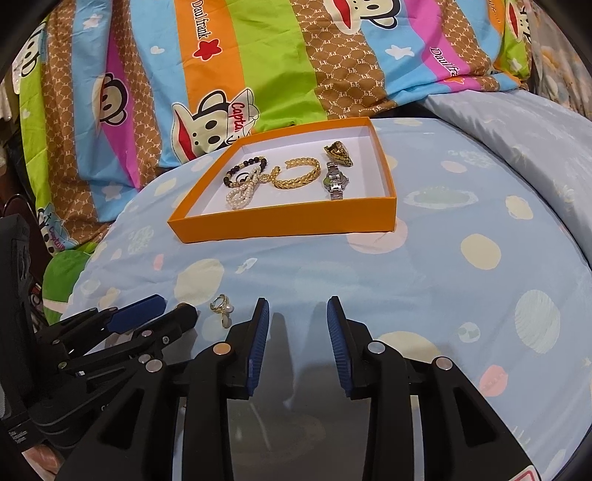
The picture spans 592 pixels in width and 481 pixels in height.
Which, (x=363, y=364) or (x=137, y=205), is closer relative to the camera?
(x=363, y=364)

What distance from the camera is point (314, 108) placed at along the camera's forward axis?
39.1 centimetres

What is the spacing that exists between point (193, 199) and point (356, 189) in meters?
0.180

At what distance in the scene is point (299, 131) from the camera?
0.316 meters

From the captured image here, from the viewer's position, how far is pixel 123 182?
495 mm

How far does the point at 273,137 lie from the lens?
1.082 ft

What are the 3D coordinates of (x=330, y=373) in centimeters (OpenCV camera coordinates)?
(1.8, 6.7, 11.0)

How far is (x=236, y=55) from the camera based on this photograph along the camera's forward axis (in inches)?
14.36

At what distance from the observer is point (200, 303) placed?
0.543ft

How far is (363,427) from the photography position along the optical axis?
85 millimetres

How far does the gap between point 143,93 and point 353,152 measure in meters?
0.594

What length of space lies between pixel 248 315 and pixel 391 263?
0.340ft

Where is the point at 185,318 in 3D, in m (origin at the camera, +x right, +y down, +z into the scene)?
(-0.079, 0.049, 0.143)

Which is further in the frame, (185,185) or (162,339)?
(185,185)

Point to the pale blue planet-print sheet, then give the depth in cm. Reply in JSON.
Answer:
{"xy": [426, 278], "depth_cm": 13.2}

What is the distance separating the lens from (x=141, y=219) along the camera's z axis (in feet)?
1.004

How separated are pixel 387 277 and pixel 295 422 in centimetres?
10.5

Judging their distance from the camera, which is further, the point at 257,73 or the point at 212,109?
the point at 212,109
